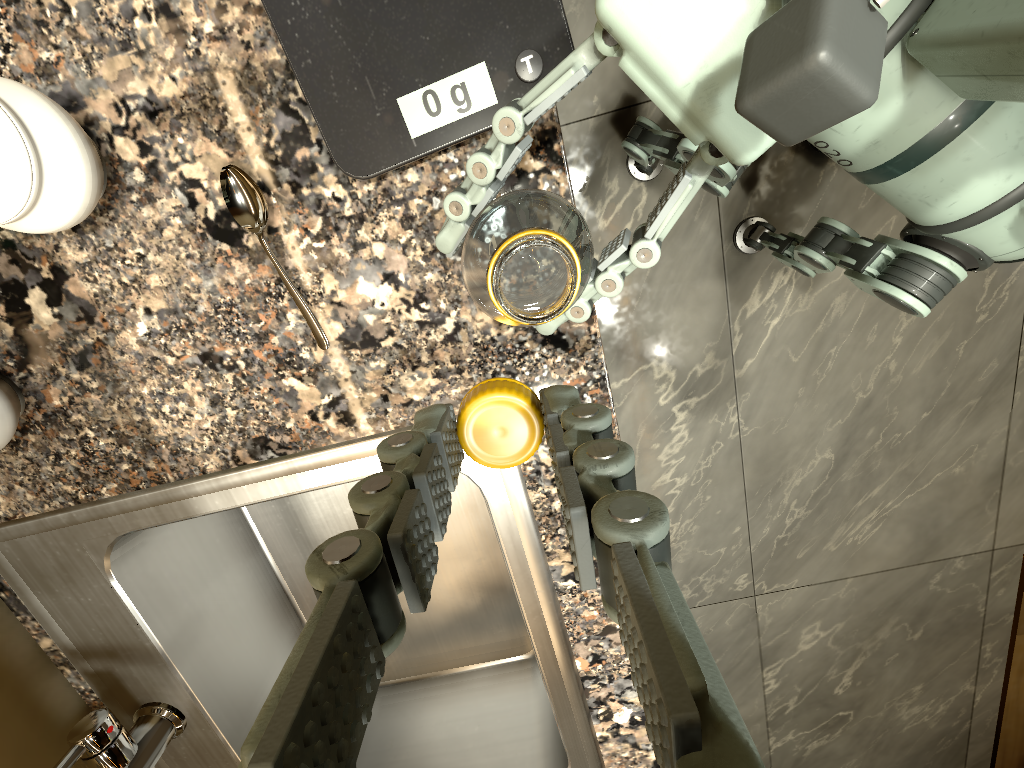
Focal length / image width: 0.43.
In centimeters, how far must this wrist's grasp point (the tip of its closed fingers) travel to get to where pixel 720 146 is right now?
14.3

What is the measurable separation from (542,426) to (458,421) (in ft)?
0.10

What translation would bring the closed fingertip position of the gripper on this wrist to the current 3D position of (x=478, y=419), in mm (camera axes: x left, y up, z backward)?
(7, 9, -9)

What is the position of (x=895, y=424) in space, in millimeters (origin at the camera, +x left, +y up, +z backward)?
(-1164, -123, -1397)

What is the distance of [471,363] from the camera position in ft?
1.22

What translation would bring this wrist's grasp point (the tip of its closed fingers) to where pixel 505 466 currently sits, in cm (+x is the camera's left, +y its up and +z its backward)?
(-0.2, -0.8, -1.6)

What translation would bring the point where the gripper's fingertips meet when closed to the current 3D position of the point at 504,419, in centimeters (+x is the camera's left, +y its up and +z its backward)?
(-0.1, 0.9, -0.9)

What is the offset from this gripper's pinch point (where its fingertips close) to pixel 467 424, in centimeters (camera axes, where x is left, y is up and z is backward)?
(1.1, 0.7, -1.0)

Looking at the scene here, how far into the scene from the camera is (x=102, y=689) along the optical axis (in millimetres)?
491

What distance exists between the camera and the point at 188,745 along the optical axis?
524 mm

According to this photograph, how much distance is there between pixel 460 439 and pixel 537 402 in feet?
0.10

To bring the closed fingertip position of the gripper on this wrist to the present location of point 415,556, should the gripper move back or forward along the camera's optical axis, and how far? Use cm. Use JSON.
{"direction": "back", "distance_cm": 4.8}

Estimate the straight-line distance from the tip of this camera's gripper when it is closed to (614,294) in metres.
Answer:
0.13

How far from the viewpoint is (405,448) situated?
13.3 centimetres

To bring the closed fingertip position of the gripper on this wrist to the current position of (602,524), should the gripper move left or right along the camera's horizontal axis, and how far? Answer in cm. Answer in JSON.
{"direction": "right", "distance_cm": 2.1}

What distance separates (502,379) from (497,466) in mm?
31

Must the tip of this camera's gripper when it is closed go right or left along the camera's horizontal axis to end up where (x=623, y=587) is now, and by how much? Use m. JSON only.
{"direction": "right", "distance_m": 0.022}

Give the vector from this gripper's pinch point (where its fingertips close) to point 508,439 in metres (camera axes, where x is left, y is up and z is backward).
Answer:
(-0.003, 0.002, -0.012)

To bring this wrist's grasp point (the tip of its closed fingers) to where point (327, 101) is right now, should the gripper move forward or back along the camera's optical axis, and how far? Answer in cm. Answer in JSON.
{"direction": "forward", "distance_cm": 14.5}

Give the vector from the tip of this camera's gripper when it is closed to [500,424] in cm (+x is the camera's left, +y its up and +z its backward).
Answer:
(0.0, 0.7, -1.0)
